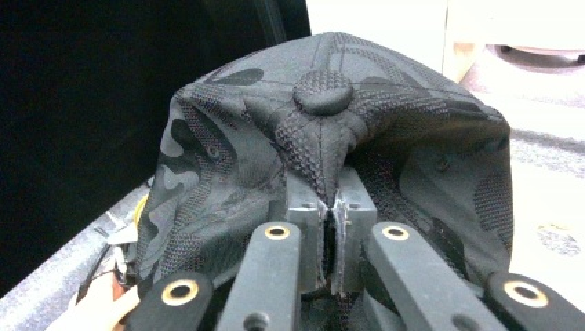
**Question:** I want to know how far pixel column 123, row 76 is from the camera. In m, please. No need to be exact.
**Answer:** 1.28 meters

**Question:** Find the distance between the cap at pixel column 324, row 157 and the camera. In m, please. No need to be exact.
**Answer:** 0.09 meters

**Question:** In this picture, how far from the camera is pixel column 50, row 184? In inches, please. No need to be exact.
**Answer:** 48 inches

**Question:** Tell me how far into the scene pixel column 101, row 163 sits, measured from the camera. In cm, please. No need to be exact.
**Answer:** 134 centimeters

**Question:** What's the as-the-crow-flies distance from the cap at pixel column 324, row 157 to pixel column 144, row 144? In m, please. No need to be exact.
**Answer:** 1.56 meters

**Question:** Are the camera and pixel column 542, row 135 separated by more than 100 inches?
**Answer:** no

